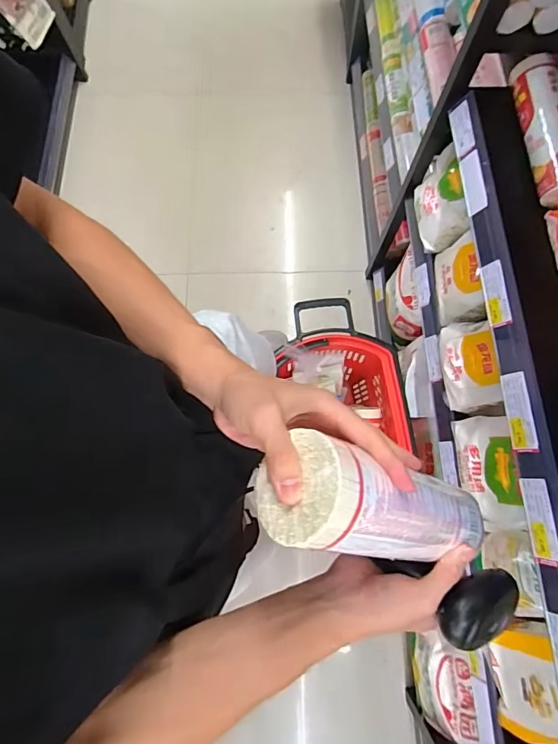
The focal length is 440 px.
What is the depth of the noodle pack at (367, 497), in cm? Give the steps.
Endpoints: (254, 484), (480, 512)
True size: about 17.4 cm
Apparent size = sqrt((480 - 254)^2 + (512 - 484)^2) = 228 px
Depth = focal length * true size / apparent size = 440 * 17.4 / 228 = 33.6 cm
